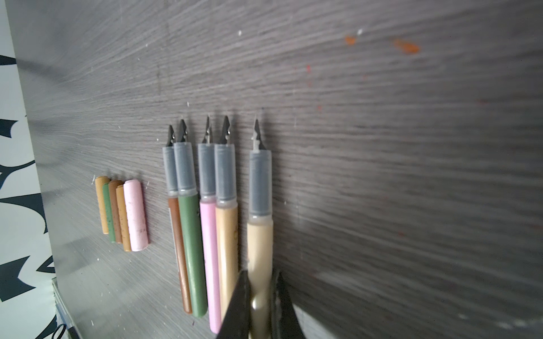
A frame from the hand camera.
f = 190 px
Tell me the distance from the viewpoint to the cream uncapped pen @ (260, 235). 0.083 m
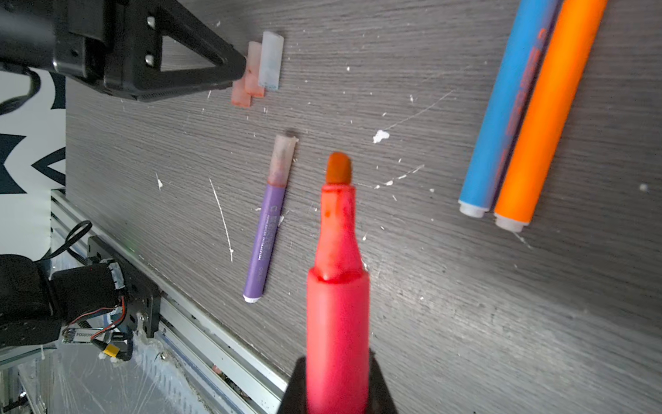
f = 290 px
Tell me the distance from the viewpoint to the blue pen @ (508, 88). 0.133 m
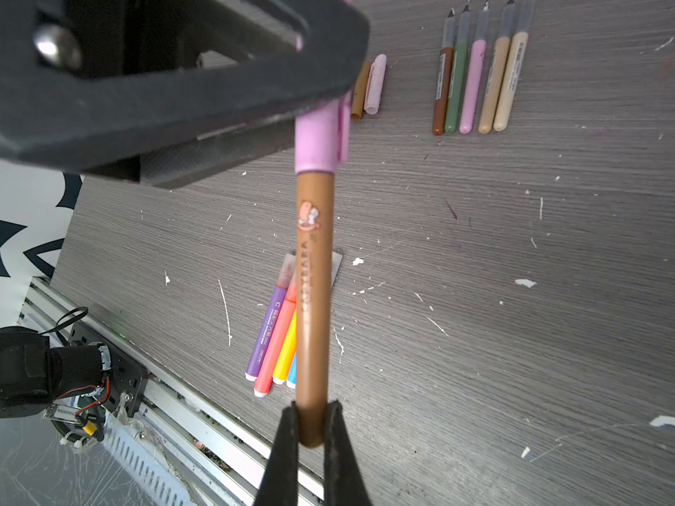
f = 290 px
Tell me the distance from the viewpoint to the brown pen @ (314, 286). 0.085 m
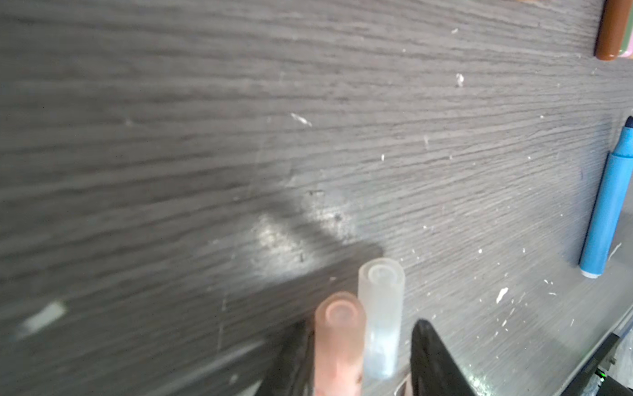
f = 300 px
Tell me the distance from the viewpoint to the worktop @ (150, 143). 0.065 m
